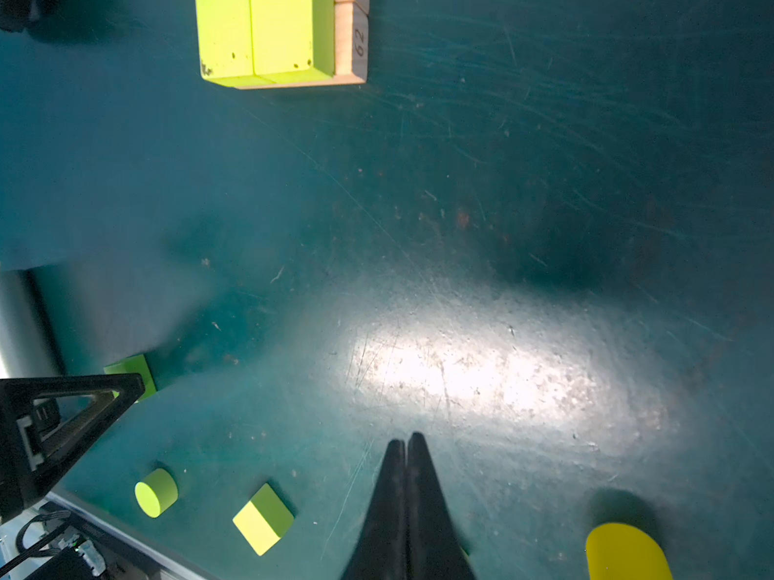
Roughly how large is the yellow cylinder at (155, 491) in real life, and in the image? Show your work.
True size: about 2.9 cm
Edge pixels: (145, 478), (167, 507)
Apparent size = sqrt((167 - 145)^2 + (507 - 478)^2) = 36 px
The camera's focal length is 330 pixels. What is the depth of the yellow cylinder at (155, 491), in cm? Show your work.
Depth = focal length * true size / apparent size = 330 * 2.9 / 36 = 26.6 cm
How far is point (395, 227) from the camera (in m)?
0.157
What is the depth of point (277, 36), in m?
0.129
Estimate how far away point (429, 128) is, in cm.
14.2
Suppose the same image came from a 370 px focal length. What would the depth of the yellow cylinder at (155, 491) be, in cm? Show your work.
Depth = focal length * true size / apparent size = 370 * 2.9 / 36 = 29.8 cm
